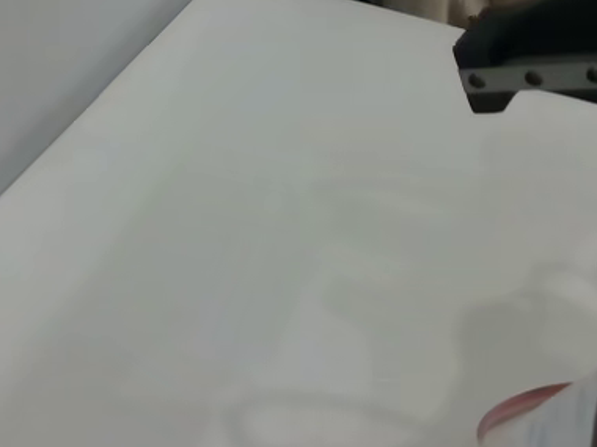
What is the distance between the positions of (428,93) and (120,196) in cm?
24.8

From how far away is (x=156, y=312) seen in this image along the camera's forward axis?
1.441 feet

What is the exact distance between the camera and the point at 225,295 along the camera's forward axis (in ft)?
1.501

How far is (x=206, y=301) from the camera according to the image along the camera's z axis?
1.480 feet

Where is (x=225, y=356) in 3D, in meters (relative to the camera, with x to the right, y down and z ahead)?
(-0.032, 0.059, 0.423)

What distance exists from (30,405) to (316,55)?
1.250 ft

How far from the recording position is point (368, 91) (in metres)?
0.654

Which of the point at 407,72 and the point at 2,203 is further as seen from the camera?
the point at 407,72

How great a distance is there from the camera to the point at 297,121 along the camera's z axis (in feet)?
1.986

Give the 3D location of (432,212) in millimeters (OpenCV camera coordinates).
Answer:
(76, -6, 542)

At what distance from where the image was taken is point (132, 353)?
415 mm

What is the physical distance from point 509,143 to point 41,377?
338 mm

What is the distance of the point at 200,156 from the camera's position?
0.555 m

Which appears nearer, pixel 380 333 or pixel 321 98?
pixel 380 333

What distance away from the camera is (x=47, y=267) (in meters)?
0.453

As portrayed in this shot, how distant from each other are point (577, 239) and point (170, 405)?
0.834ft

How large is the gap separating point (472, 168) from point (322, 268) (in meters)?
0.145

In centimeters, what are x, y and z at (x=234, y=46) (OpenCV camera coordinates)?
(-4.5, -12.5, 67.9)

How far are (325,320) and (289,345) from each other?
27mm

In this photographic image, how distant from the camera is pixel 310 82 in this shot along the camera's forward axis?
652 mm

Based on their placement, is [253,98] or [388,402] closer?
[388,402]
